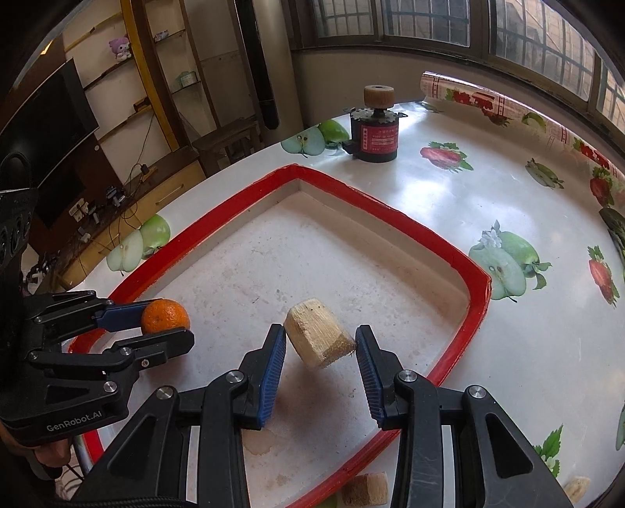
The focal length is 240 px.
Side to side, the width of the beige block at (317, 335) is about 0.025 m.
The actual distance between the tray at (298, 235) and the orange at (163, 314) is close to 0.121 m.
